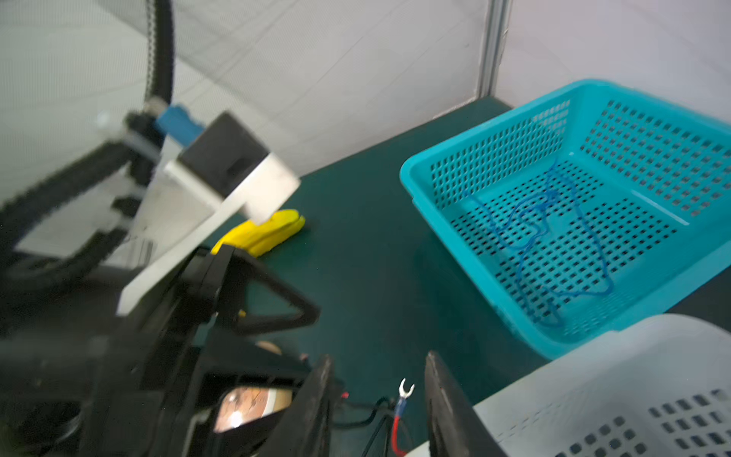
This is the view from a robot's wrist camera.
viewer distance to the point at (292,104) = 470 mm
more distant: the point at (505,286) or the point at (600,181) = the point at (600,181)
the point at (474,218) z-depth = 397 mm
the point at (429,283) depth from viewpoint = 348 mm
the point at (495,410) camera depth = 172 mm
